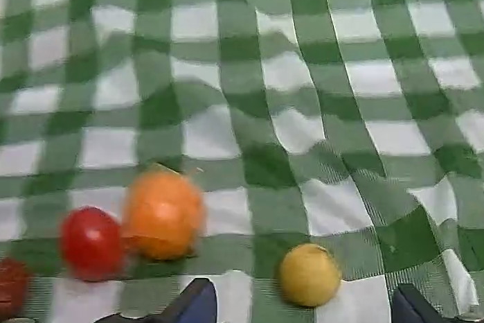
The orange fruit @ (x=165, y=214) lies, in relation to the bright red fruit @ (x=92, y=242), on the right side of it in the image.
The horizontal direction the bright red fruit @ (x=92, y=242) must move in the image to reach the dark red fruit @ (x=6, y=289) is left.
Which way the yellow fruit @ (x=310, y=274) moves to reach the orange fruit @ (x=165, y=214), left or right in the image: left.
